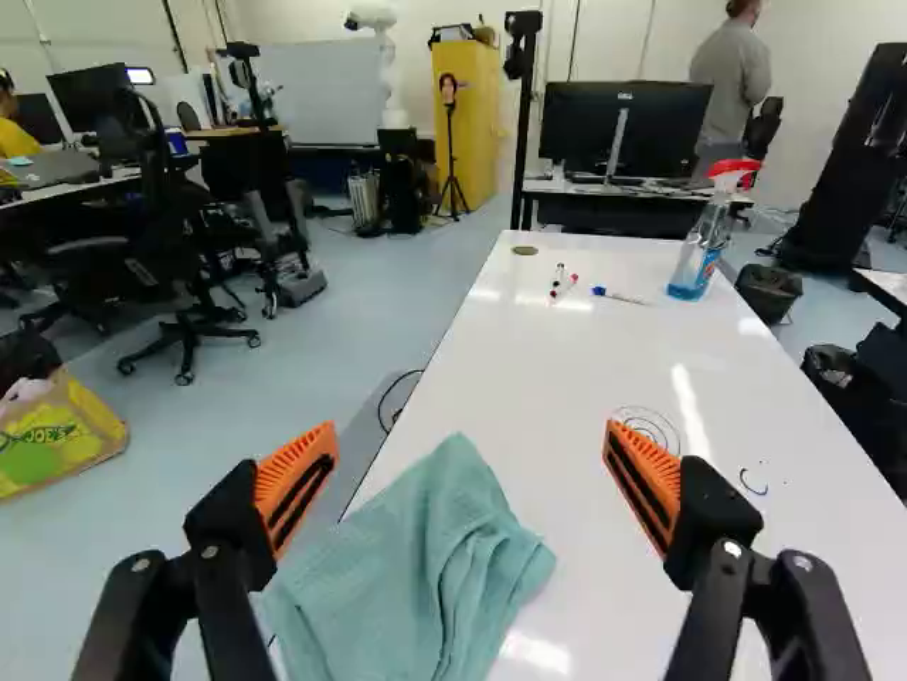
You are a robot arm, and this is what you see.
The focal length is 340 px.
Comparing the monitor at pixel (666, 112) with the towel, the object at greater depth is the monitor.
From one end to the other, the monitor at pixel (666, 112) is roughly 29 inches.
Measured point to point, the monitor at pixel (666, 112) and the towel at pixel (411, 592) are 82 inches apart.
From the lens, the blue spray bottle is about 27 inches away.
